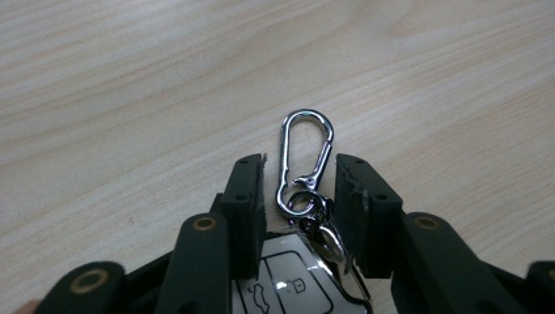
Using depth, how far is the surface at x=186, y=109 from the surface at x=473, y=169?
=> 0.12 m
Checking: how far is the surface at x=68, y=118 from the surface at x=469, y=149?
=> 0.17 m
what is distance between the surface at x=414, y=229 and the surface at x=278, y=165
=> 0.06 m
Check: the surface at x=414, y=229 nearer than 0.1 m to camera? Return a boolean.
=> true
